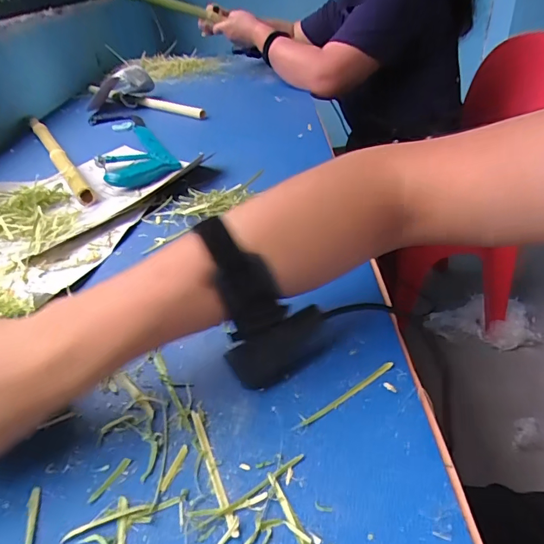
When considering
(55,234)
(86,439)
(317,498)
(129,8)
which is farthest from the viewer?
(129,8)

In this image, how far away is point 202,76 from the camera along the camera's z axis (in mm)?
1104

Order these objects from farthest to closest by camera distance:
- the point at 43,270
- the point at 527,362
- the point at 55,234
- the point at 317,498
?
the point at 527,362 > the point at 55,234 > the point at 43,270 > the point at 317,498

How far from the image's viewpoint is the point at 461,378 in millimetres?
1310

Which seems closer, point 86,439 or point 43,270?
point 86,439

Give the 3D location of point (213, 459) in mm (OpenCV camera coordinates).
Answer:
(-34, 111, 253)

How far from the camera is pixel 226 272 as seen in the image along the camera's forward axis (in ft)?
0.835

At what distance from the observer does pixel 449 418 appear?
3.956 ft

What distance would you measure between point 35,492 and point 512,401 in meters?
1.343

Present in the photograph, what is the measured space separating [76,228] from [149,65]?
915mm

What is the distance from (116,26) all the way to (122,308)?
115.4 centimetres

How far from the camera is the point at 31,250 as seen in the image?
447 mm

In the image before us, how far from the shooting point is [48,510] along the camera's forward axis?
23.8cm

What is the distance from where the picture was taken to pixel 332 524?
219mm

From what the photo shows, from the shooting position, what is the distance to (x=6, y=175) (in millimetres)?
733

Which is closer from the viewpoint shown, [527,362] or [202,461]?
[202,461]

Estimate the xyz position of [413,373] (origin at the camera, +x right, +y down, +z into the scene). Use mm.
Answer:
(96, 69, 292)

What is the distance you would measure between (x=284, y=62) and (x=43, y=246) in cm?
67.7

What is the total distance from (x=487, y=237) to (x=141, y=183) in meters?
0.446

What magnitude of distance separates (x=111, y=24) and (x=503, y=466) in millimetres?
1548

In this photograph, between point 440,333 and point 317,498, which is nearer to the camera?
point 317,498

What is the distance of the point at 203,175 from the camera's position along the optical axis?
592mm

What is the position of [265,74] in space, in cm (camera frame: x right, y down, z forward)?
(-1.6, -45.7, 99.0)
